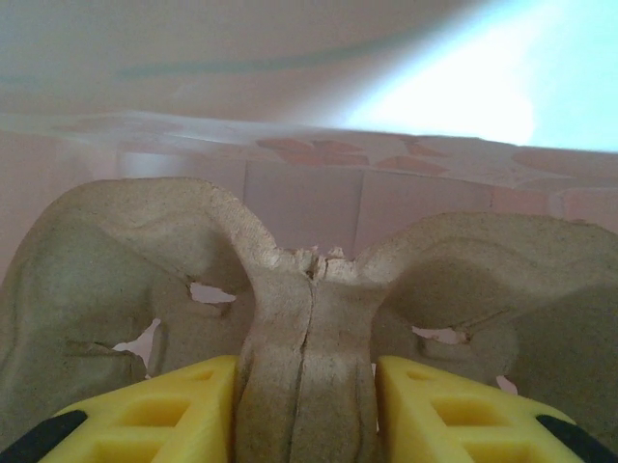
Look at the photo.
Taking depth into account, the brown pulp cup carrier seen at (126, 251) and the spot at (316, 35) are 0.150 meters apart.
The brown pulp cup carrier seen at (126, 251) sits 0.109 meters from the camera.
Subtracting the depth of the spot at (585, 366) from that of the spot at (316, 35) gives 0.086 meters.
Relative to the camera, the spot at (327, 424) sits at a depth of 0.072 meters.
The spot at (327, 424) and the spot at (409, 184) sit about 0.160 meters from each other.
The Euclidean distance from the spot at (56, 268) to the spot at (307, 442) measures 0.081 meters.
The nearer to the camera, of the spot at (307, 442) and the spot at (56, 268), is the spot at (307, 442).
